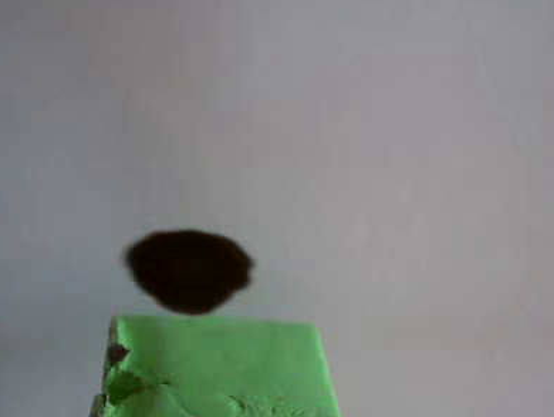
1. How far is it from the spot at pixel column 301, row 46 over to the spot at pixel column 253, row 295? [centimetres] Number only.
5.4
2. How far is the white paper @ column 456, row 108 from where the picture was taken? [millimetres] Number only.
99
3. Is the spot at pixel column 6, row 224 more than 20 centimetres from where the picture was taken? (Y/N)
N
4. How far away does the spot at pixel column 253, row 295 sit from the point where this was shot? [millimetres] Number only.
111
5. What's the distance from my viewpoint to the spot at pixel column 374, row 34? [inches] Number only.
3.6
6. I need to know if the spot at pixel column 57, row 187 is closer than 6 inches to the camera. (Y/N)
Y
